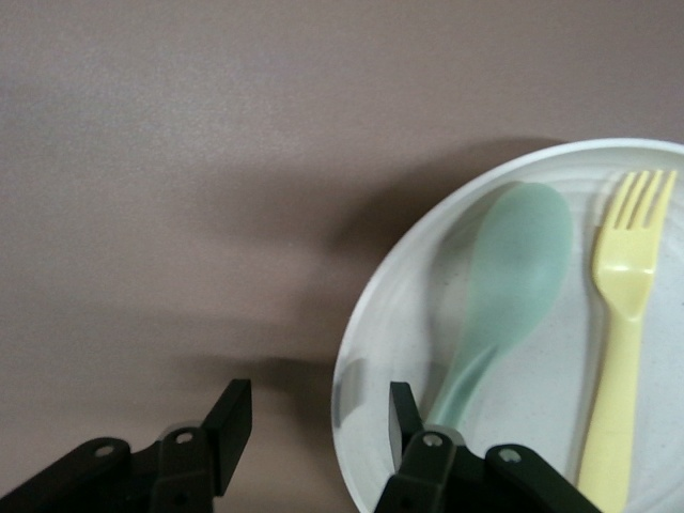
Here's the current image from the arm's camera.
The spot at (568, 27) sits 15.7 cm from the camera.
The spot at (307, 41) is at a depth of 15.1 cm.
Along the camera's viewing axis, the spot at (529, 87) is 16.1 cm out.
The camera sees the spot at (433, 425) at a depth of 16.1 cm.
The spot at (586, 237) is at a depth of 17.5 cm.
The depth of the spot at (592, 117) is 16.5 cm.
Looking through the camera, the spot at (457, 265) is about 17.4 cm away.
